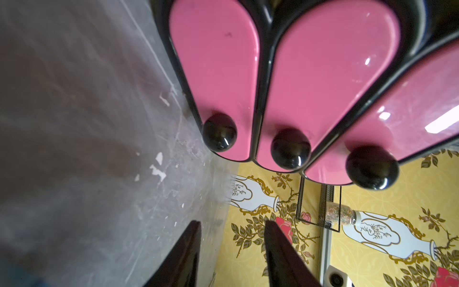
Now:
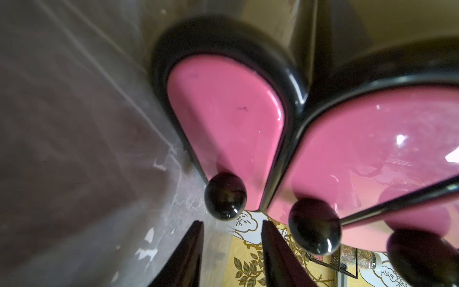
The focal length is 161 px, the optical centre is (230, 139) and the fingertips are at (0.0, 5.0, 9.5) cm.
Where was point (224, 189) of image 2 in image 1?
[218, 125]
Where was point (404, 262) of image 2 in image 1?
[356, 171]
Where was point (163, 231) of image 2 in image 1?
[169, 160]
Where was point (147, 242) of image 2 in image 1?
[158, 163]
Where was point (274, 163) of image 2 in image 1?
[257, 94]
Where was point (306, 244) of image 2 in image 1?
[284, 161]
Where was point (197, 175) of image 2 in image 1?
[194, 124]
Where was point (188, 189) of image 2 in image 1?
[188, 134]
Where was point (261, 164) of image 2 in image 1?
[247, 98]
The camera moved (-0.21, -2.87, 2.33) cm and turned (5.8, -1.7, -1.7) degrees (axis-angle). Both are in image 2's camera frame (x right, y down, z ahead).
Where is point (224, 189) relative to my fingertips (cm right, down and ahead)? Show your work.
Match in image 1: (218, 125)
Lens distortion: small
With the camera's turn undone = (218, 125) rotated by (-5.8, 1.7, 1.7) degrees = (223, 141)
Shift in y = 141 - 189 = -48 px
Pixels from centre = 141 - 139 = 2 px
Depth = (focal length * move down - pixels from centre * move ahead) / shift = (161 * (-2.87) - 2 * 2.33) / (-48) = (-462.07 - 4.66) / (-48) = -466.73 / (-48) = 9.7 cm
Right of the camera: about -0.4 cm
Down from the camera: about 2.8 cm
From the fingertips = (right, down, depth) - fingertips = (-0.4, 2.8, 9.7) - (0.0, 5.0, 9.5) = (-0.4, -2.2, 0.2) cm
Between the fingers? no
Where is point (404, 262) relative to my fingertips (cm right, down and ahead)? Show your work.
Match in image 1: (356, 171)
Lens distortion: small
With the camera's turn undone = (356, 171) rotated by (-5.8, 1.7, 1.7) degrees = (366, 193)
Shift in y = 193 - 262 = -69 px
Pixels from centre = 193 - 139 = 54 px
Depth = (focal length * move down - pixels from centre * move ahead) / shift = (161 * (-2.87) - 54 * 2.33) / (-69) = (-462.07 - 125.82) / (-69) = -587.89 / (-69) = 8.5 cm
Right of the camera: about 9.3 cm
Down from the camera: about 6.2 cm
From the fingertips = (right, down, depth) - fingertips = (9.3, 6.2, 8.5) - (0.0, 5.0, 9.5) = (9.3, 1.2, -1.0) cm
Between the fingers? no
